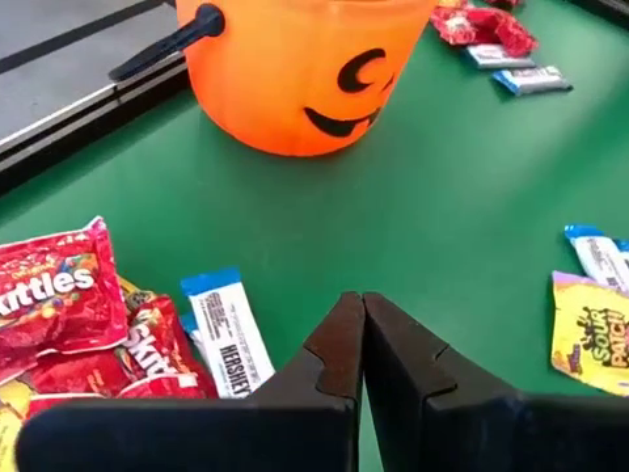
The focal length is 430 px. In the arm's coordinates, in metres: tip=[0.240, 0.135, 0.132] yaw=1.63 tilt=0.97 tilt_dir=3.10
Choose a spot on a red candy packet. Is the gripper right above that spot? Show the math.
Red candy packet: at (30, 296)
Going straight down, the gripper lands at: (310, 427)
Gap right in the picture ≈ -0.144 m
Gap up in the picture ≈ 0.050 m
Picture right, in the arm's axes = (cos(yaw), sin(yaw)) = (cos(1.63), sin(1.63)) = (-0.059, 0.998)
Picture up, in the arm's axes = (-sin(yaw), cos(yaw)) = (-0.998, -0.059)
Move = gap right * picture right + gap up * picture up = -0.144 * (-0.059, 0.998) + 0.050 * (-0.998, -0.059) = (-0.041, -0.147) m
Goal = tip + move = (0.240, 0.135) + (-0.041, -0.147) = (0.199, -0.012) m
Distance to move = sqrt((-0.041)^2 + (-0.147)^2) = 0.153 m
Lined up (within 0.02 m)? 0.153 >= 0.02, so no
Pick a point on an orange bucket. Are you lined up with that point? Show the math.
Orange bucket: at (295, 70)
Going straight down, the gripper lands at: (310, 427)
Gap right in the picture ≈ -0.021 m
Gap up in the picture ≈ 0.162 m
Picture right, in the arm's axes = (cos(yaw), sin(yaw)) = (cos(1.63), sin(1.63)) = (-0.059, 0.998)
Picture up, in the arm's axes = (-sin(yaw), cos(yaw)) = (-0.998, -0.059)
Move = gap right * picture right + gap up * picture up = -0.021 * (-0.059, 0.998) + 0.162 * (-0.998, -0.059) = (-0.160, -0.031) m
Goal = tip + move = (0.240, 0.135) + (-0.160, -0.031) = (0.080, 0.104) m
Distance to move = sqrt((-0.160)^2 + (-0.031)^2) = 0.163 m
Lined up (within 0.02 m)? 0.163 >= 0.02, so no
